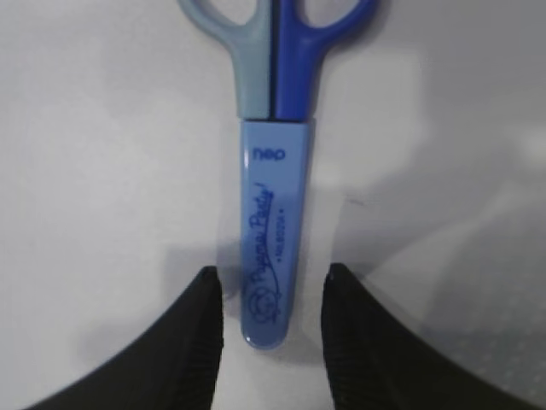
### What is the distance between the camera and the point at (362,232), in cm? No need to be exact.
12 cm.

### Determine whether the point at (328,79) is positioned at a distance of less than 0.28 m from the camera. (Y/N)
Y.

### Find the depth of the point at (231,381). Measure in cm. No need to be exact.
Depth: 14 cm.

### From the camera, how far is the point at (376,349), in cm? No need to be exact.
That's 8 cm.

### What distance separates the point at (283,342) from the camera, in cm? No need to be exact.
Its depth is about 13 cm.

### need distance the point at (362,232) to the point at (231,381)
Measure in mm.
It comes to 64 mm.

